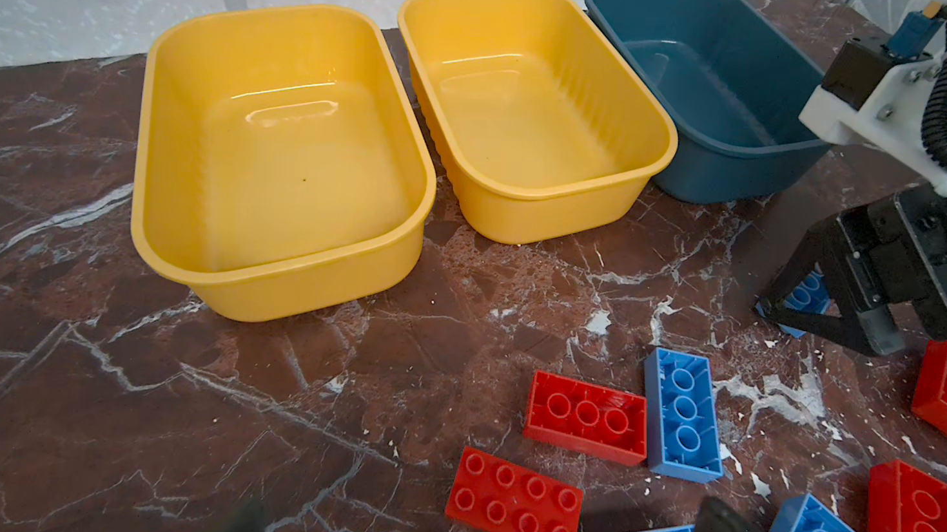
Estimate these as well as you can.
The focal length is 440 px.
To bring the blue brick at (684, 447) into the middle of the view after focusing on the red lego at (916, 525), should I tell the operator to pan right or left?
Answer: left
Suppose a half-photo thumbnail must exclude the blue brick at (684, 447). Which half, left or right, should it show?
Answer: left
